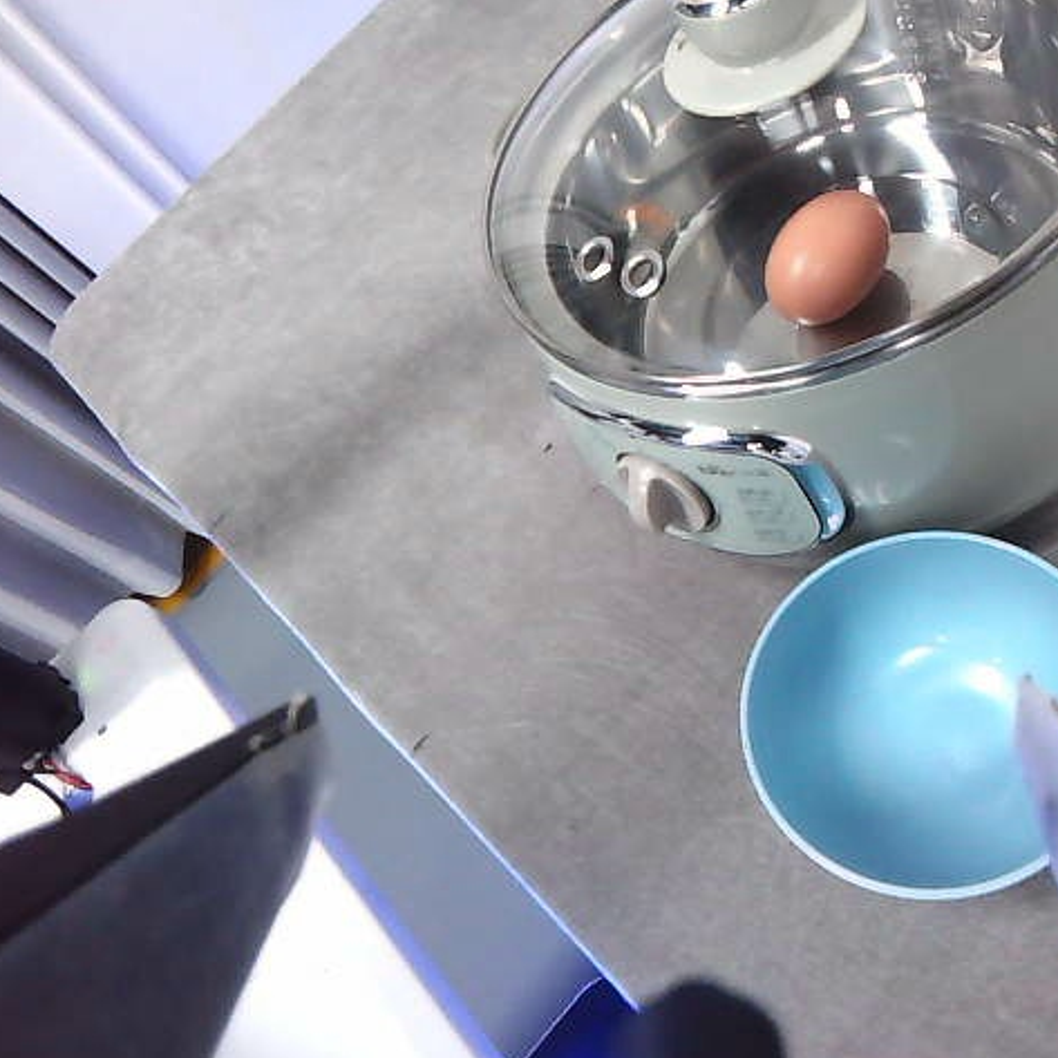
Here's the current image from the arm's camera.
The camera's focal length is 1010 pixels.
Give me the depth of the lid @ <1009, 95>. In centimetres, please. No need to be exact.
39 cm

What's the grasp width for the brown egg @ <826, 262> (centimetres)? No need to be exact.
6 cm

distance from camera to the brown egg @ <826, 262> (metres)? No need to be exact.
0.39 m

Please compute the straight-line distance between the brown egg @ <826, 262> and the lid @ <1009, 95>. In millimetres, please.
94 mm

